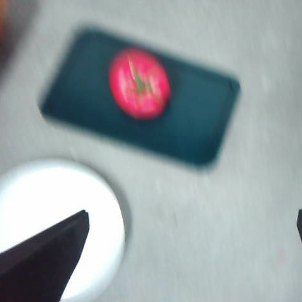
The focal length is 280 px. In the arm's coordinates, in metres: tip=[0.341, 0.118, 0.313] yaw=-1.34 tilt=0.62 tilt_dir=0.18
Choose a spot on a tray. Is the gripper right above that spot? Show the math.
Tray: pixel (194, 120)
Spot straight below the gripper: (184, 220)
Error right in the image ≈ 0.013 m
Error up in the image ≈ 0.146 m
Image right, in the arm's axes = (cos(yaw), sin(yaw)) = (cos(-1.34), sin(-1.34)) = (0.229, -0.973)
Image up, in the arm's axes = (-sin(yaw), cos(yaw)) = (0.973, 0.229)
Move = error right · image right + error up · image up = 0.013 · (0.229, -0.973) + 0.146 · (0.973, 0.229) = (0.145, 0.021) m
Target = tip + move = (0.341, 0.118) + (0.145, 0.021) = (0.486, 0.139) m
Distance to move = √(0.145² + 0.021²) = 0.147 m
Lined up (within 0.02 m)? 0.147 ≥ 0.02, so no
